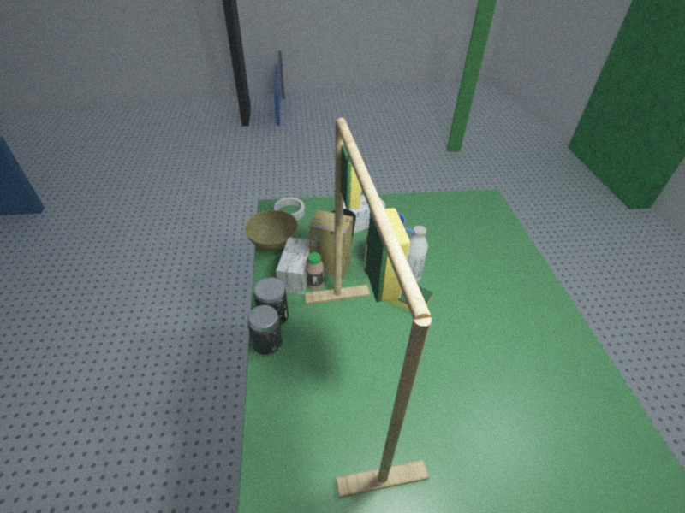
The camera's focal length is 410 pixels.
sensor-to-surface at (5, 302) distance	2.2 metres
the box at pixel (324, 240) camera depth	1.0 metres
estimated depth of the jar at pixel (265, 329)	0.8 metres
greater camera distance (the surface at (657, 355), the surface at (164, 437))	the surface at (657, 355)
